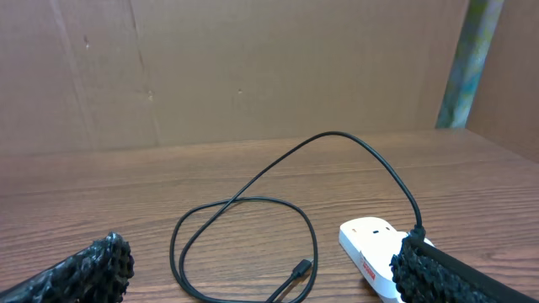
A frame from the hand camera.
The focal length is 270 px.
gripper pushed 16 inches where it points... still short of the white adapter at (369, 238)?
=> Nope.
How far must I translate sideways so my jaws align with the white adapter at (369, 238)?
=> Right 0.118 metres.
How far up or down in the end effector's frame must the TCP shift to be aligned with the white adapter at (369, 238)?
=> Down 0.154 metres.
